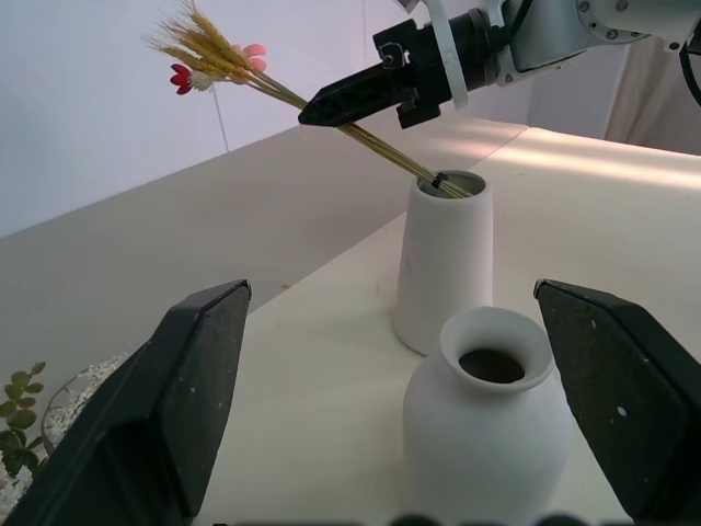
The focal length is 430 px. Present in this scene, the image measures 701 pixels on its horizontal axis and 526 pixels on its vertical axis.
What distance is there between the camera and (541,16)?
251 millimetres

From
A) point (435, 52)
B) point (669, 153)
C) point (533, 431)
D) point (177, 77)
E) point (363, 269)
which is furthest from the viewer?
point (669, 153)

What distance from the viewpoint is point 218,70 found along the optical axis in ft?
1.05

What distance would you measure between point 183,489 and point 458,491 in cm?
15.7

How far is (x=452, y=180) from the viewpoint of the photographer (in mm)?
311

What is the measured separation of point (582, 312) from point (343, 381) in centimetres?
27.3

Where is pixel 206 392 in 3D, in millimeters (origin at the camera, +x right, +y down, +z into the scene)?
(-25, 22, 73)

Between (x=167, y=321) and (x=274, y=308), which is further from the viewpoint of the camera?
(x=274, y=308)

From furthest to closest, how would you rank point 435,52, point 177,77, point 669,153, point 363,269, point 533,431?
point 669,153, point 363,269, point 177,77, point 435,52, point 533,431

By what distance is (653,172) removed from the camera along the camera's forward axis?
612 mm

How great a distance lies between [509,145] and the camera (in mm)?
727

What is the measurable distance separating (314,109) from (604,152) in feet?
1.93

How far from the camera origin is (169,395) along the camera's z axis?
0.06 meters

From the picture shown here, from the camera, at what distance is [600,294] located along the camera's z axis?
83 millimetres

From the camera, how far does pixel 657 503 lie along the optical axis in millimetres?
65

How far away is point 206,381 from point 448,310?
269mm

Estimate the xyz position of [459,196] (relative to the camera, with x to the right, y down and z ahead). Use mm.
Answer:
(77, -49, 304)

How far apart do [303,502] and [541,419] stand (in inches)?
6.32

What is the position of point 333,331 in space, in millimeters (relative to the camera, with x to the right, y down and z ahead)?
(-15, 59, 383)

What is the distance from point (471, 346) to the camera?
0.20 m

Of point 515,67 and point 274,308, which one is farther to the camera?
point 274,308

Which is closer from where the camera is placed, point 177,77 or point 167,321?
point 167,321

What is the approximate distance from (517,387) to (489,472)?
0.04m
